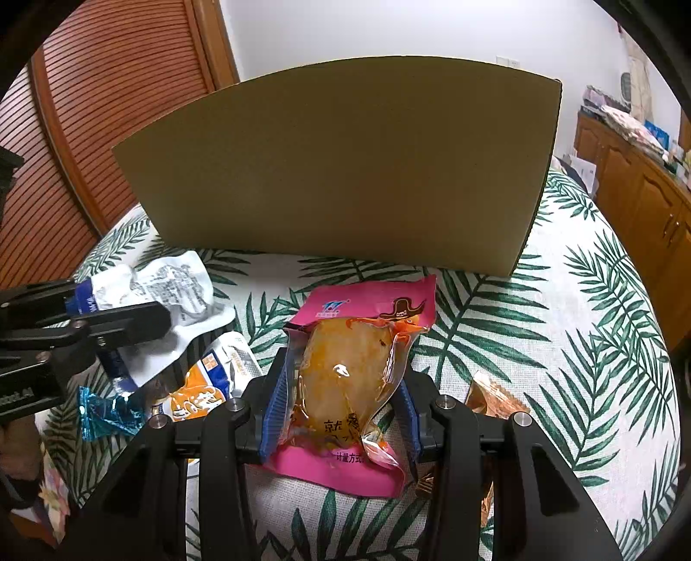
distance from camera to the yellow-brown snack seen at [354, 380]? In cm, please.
The estimated depth of the yellow-brown snack seen at [354, 380] from the camera is 9.0 cm.
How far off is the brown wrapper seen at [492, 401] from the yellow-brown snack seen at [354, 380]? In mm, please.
The brown wrapper seen at [492, 401] lies at a distance from the yellow-brown snack seen at [354, 380] of about 65 mm.
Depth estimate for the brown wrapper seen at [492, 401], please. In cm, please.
The estimated depth of the brown wrapper seen at [492, 401] from the camera is 9.4 cm.
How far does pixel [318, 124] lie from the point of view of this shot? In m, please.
Measured from the camera, pixel [318, 124] is 0.107 m away.
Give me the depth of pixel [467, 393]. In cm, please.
Pixel [467, 393] lies at roughly 10.7 cm from the camera.
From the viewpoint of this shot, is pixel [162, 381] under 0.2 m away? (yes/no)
yes
